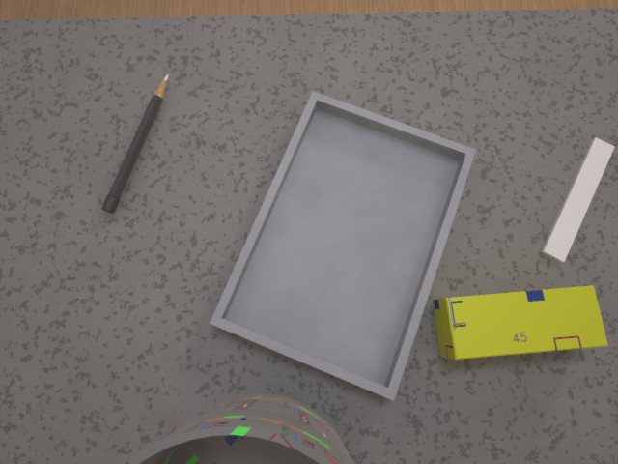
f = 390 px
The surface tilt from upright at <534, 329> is 90 deg.
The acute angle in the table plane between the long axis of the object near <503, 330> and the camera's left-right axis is 5 deg.
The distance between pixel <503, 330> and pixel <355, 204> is 5 inches.
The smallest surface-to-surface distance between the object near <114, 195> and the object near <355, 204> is 4 inches.
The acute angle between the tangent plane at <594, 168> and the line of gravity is 90 deg.
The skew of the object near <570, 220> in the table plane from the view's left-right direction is 60 deg.
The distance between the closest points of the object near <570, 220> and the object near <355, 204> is 3 inches.
